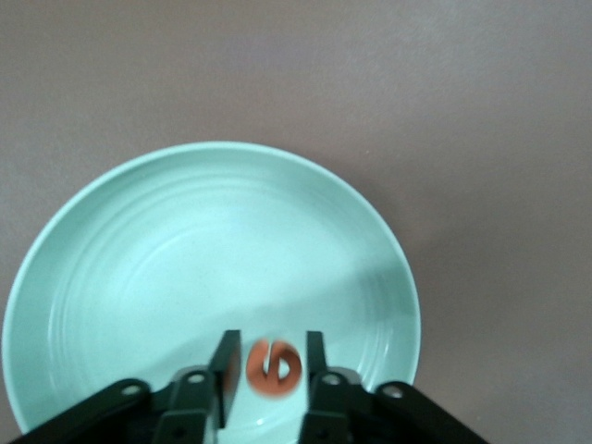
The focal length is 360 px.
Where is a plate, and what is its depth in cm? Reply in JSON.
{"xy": [198, 240], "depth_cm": 18.3}
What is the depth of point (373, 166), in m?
0.201
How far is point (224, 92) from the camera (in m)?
0.186
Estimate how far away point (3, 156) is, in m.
0.175
